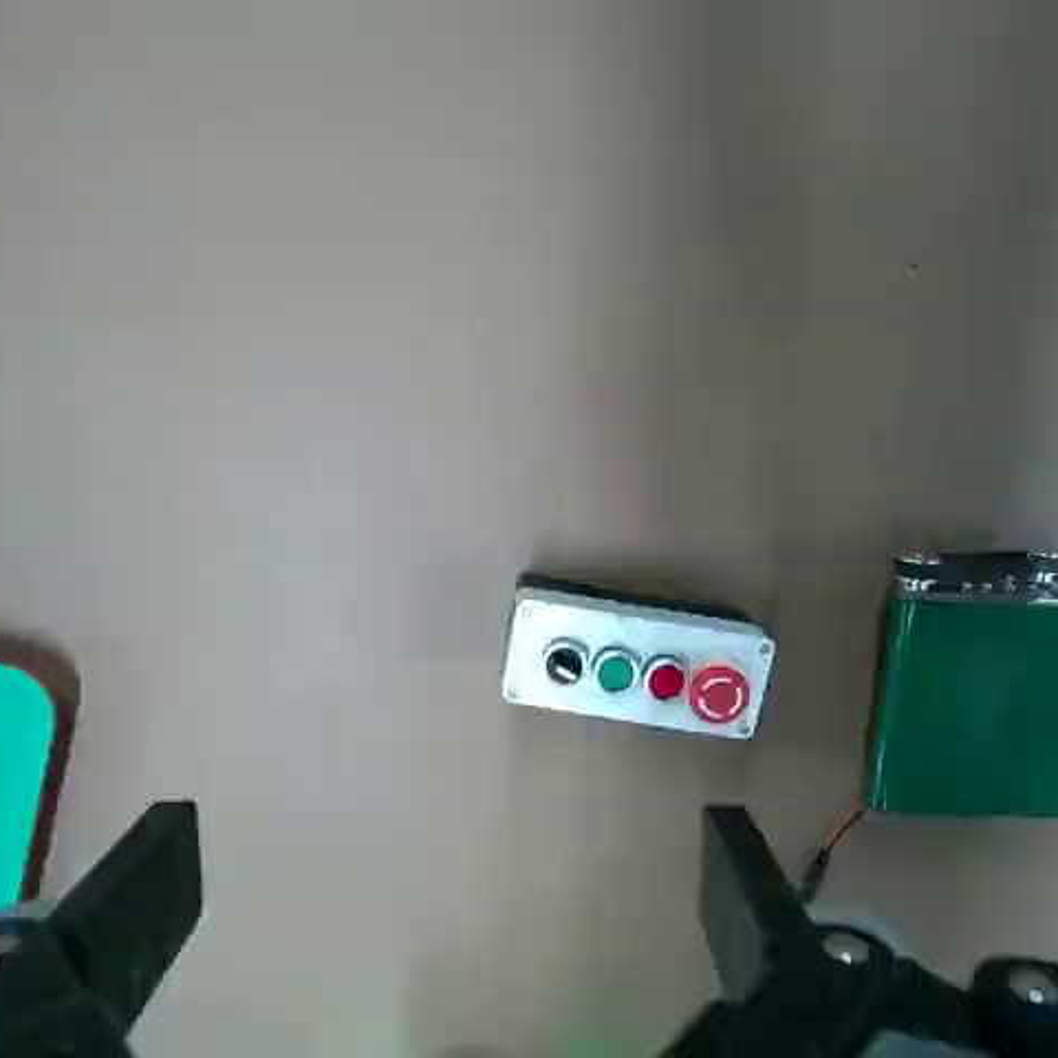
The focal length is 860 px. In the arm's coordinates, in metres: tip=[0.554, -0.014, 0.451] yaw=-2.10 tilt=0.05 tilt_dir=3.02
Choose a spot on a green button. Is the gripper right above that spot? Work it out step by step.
Green button: pixel (613, 666)
Where the gripper would land: (487, 500)
Offset right in the image ≈ 0.081 m
Offset up in the image ≈ -0.099 m
Image right, in the arm's axes = (cos(yaw), sin(yaw)) = (cos(-2.10), sin(-2.10)) = (-0.505, -0.863)
Image up, in the arm's axes = (-sin(yaw), cos(yaw)) = (0.863, -0.505)
Move = offset right × image right + offset up × image up = 0.081 × (-0.505, -0.863) + (-0.099) × (0.863, -0.505) = (-0.126, -0.020) m
Target = tip + move = (0.554, -0.014) + (-0.126, -0.020) = (0.428, -0.034) m
Length of the move = √((-0.126)² + (-0.020)²) = 0.128 m
Lined up (within 0.02 m)? 0.128 ≥ 0.02, so no
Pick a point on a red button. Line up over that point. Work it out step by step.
Red button: pixel (721, 693)
Where the gripper would land: (487, 500)
Offset right in the image ≈ 0.149 m
Offset up in the image ≈ -0.114 m
Image right, in the arm's axes = (cos(yaw), sin(yaw)) = (cos(-2.10), sin(-2.10)) = (-0.505, -0.863)
Image up, in the arm's axes = (-sin(yaw), cos(yaw)) = (0.863, -0.505)
Move = offset right × image right + offset up × image up = 0.149 × (-0.505, -0.863) + (-0.114) × (0.863, -0.505) = (-0.174, -0.071) m
Target = tip + move = (0.554, -0.014) + (-0.174, -0.071) = (0.380, -0.085) m
Length of the move = √((-0.174)² + (-0.071)²) = 0.188 m
Already lined up (within 0.02 m)? 0.188 ≥ 0.02, so no
